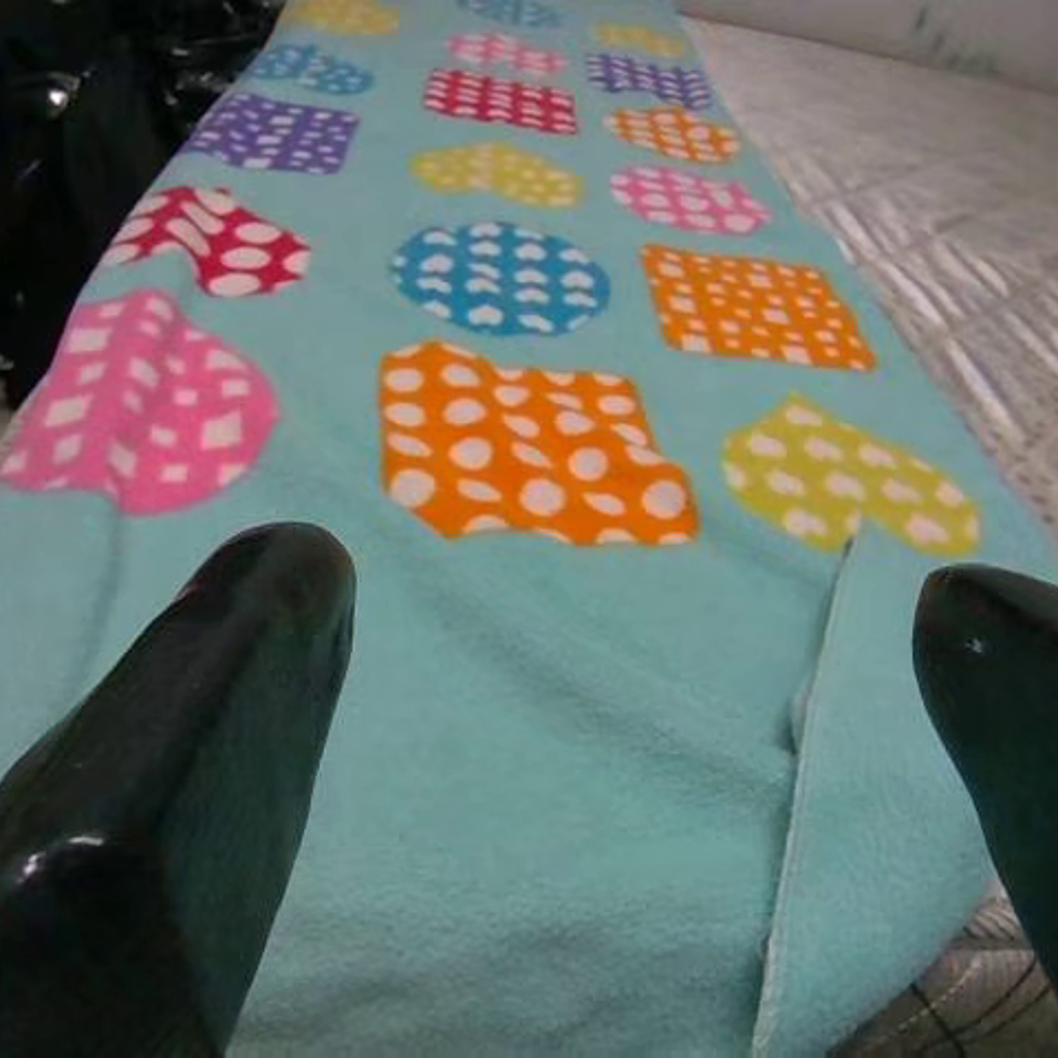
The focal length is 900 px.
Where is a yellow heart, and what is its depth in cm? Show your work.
Location: (803, 468)
Endpoints: (733, 435), (968, 552)
Size in pixels = sqrt((968 - 733)**2 + (552 - 435)**2) = 263 px
Actual size ~ 12.1 cm
Depth = focal length * actual size / size in pixels = 900 * 12.1 / 263 = 41.4 cm
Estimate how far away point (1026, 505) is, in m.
0.449
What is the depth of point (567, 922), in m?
0.241
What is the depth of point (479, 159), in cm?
66.6
